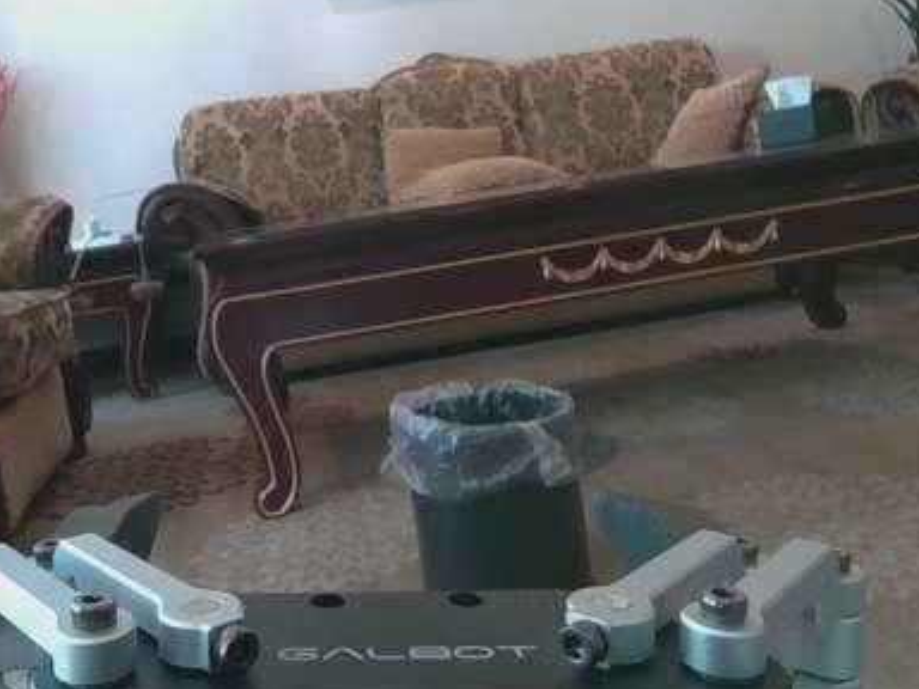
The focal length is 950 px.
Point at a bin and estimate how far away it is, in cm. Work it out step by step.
Pixel: (487, 477)
Endpoints: (407, 493), (576, 480)
Size in pixels = sqrt((576 - 407)^2 + (493 - 480)^2) = 169 px
True size ≈ 20.2 cm
Depth = focal length * true size / size in pixels = 950 * 20.2 / 169 = 113.6 cm
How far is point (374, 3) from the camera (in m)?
3.732
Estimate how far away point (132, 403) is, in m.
2.965
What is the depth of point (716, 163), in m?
1.663
